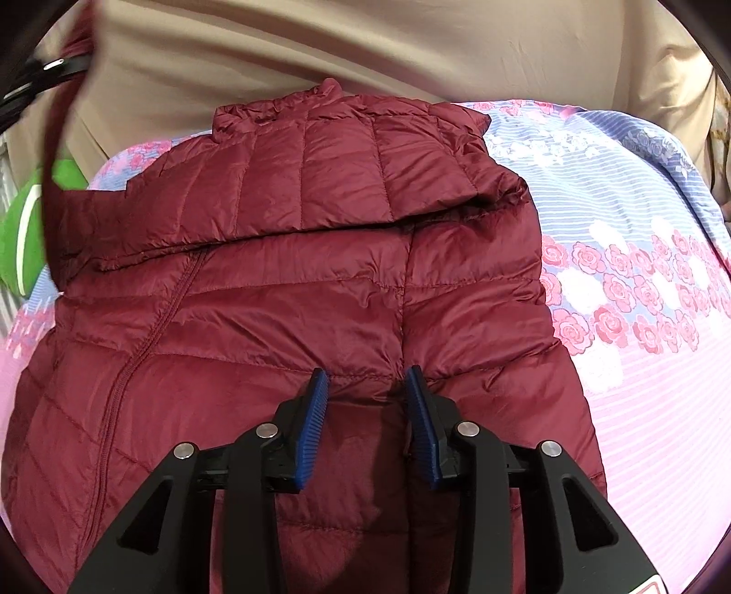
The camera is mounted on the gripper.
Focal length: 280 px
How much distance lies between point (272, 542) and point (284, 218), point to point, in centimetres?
19.4 centimetres.
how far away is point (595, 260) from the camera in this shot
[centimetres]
15.6 centimetres.
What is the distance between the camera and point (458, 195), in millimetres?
166 millimetres.
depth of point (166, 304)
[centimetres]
17.4 centimetres.
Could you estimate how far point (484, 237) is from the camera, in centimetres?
15.9 centimetres.
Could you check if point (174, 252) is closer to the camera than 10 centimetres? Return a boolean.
False
